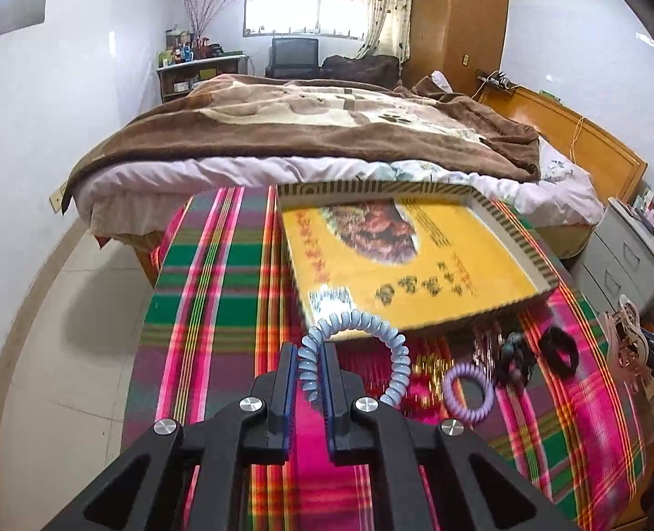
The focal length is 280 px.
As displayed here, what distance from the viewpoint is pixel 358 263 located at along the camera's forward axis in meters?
0.294

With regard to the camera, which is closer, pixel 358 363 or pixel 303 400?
pixel 303 400

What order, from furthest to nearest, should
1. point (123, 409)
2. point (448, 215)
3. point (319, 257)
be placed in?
point (123, 409)
point (448, 215)
point (319, 257)

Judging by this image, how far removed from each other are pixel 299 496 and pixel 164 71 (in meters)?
2.702

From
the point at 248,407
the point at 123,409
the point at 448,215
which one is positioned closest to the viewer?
the point at 248,407

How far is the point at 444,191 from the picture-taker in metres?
0.414

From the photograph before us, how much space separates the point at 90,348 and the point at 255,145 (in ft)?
2.728

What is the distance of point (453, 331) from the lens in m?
0.239

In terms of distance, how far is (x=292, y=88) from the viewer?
1.194m

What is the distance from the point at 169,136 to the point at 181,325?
586 millimetres

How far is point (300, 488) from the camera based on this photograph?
0.140 meters

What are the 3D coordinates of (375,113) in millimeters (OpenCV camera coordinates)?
(219, -661, 1072)

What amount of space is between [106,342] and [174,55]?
92.50 inches

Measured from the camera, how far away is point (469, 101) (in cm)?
138.5

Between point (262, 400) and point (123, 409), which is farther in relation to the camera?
point (123, 409)

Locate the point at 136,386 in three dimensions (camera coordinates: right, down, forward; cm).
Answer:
(-15.2, 9.7, 17.1)

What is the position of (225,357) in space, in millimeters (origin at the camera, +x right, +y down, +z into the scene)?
(-82, 74, 206)

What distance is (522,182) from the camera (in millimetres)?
774

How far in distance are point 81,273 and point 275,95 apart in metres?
1.149

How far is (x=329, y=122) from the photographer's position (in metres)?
0.832

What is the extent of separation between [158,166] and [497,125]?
5.153ft

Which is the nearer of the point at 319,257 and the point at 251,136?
the point at 319,257

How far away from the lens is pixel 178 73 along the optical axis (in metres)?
1.766
